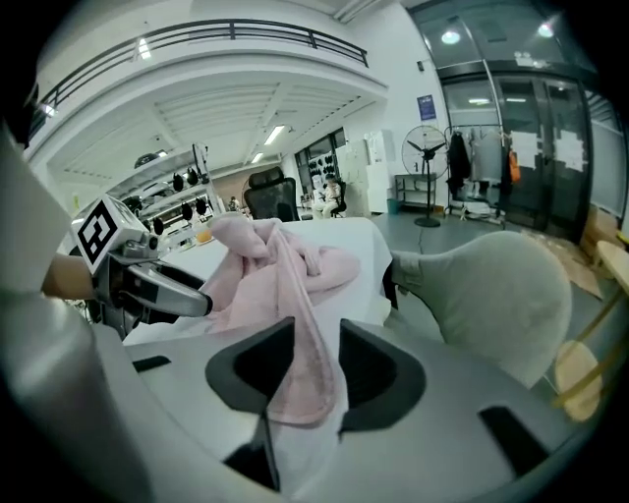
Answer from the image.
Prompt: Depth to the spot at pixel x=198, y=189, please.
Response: Close to 120.4 cm.

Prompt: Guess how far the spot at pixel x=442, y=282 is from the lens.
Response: 27.4 cm or so.

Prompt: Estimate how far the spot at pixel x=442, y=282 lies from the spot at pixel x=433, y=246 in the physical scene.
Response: I get 158.1 cm.

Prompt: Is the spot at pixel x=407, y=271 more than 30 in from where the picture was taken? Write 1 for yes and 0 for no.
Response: 0

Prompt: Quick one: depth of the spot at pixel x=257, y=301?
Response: The depth is 12.9 cm.

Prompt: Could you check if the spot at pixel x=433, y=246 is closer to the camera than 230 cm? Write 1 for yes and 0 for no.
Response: 1

